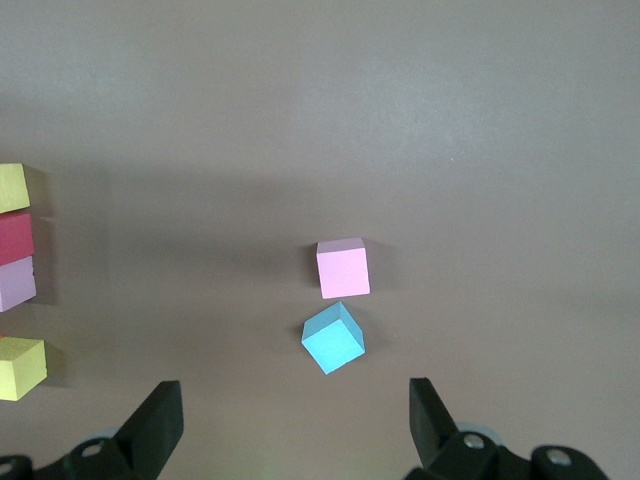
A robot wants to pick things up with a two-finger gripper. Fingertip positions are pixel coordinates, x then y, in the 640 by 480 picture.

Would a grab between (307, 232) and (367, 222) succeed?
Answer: No

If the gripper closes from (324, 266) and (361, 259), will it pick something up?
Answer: No

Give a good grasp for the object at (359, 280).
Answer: [[312, 269], [373, 262]]

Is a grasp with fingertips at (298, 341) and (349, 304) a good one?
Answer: Yes

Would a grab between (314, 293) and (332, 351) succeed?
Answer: No

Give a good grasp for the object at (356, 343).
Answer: [[309, 316], [365, 343]]

